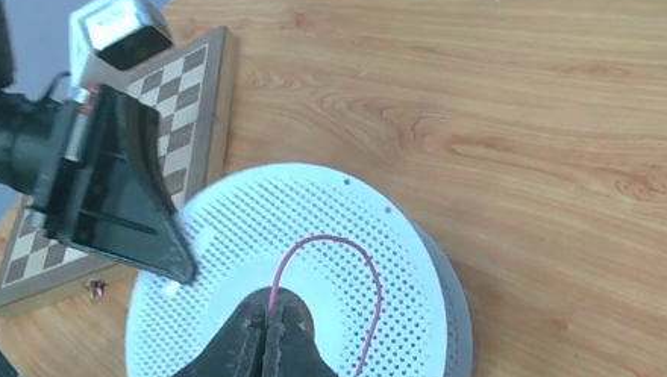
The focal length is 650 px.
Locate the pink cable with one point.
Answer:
(378, 283)

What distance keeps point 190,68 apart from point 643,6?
44.2cm

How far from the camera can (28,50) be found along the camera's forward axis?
0.817 m

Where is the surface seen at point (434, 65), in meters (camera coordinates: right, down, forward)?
(0.083, -0.101, 0.560)

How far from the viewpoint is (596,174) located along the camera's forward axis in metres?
0.426

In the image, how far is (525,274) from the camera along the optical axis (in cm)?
41.0

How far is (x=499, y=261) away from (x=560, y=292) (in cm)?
4.5

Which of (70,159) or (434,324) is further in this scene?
(70,159)

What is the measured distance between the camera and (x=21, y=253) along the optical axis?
26.97 inches

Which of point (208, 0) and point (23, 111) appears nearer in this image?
point (23, 111)

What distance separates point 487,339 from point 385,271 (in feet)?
0.330

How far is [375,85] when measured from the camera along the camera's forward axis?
58.5 cm

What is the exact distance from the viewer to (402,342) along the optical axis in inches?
12.81

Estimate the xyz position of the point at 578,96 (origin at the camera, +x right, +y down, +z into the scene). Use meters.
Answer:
(0.169, -0.063, 0.469)

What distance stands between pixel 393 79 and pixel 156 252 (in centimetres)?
27.8

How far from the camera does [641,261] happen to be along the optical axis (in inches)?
14.92

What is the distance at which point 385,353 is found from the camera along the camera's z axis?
0.329 meters

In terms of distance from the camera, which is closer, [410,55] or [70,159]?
[70,159]
